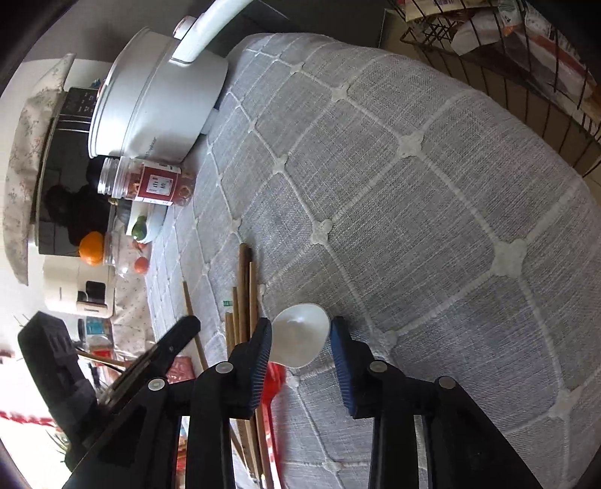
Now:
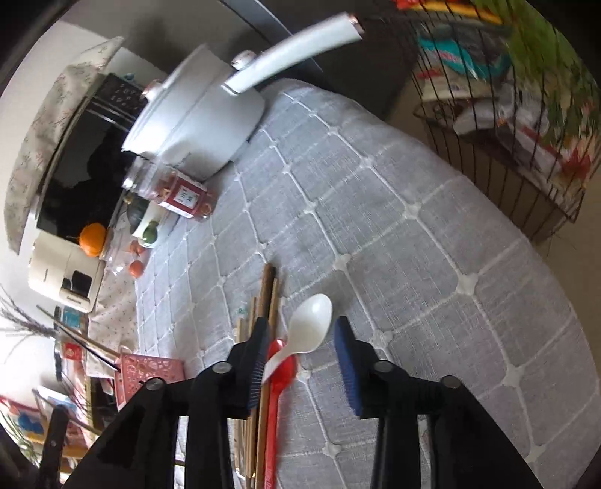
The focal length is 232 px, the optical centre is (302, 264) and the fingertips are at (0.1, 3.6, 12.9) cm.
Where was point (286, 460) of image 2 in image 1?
[290, 468]
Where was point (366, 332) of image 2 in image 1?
[361, 330]
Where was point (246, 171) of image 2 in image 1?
[216, 140]
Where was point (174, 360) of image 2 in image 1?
[182, 358]
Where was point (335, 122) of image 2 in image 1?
[298, 59]
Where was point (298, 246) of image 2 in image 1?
[271, 217]
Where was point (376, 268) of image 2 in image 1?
[368, 237]
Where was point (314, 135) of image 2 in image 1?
[277, 80]
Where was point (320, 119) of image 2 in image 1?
[282, 61]
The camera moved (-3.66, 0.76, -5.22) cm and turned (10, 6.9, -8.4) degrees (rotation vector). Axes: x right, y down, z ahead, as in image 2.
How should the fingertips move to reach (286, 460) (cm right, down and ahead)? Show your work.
Same point in image 1: (290, 468)
Lens distortion: too large to triangulate
Depth ≈ 15.5 cm
Right of the camera ≈ -1.5 cm
Down from the camera ≈ 17.9 cm
From the fingertips = (right, down, depth) − fingertips = (-1.5, 17.9, 15.5) − (0.1, 3.6, 12.9) = (-1.6, 14.3, 2.6) cm
Between the fingers? no
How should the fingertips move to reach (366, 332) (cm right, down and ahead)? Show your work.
Same point in image 1: (361, 330)
Lens distortion: small
With the camera's turn undone = (361, 330) rotated by (-10, -6.9, 8.4) degrees = (321, 381)
Shift in y = 381 − 332 = 49 px
Pixels from centre = 381 − 264 = 117 px
Depth = (focal length × move down − pixels from centre × move ahead) ÷ shift = (232 × 0.76 − 117 × (-5.22)) ÷ 49 = (176.32 − (-610.74)) ÷ 49 = 787.06 ÷ 49 = 16.1 cm
Right of the camera ≈ 4.7 cm
Down from the camera ≈ 5.0 cm
From the fingertips = (right, down, depth) − fingertips = (4.7, 5.0, 16.1) − (0.1, 3.6, 12.9) = (4.6, 1.4, 3.2) cm
Between the fingers? no
